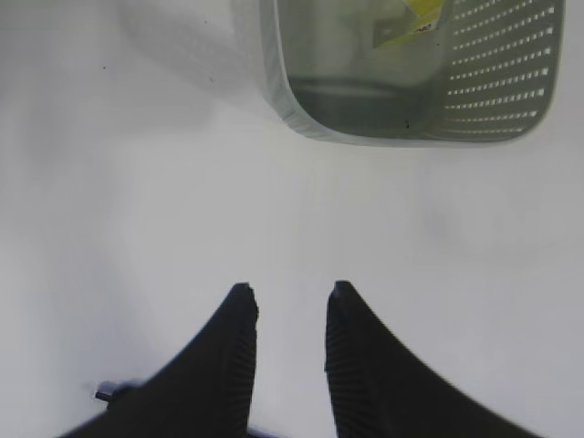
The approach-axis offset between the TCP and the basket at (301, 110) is 0.110 m.
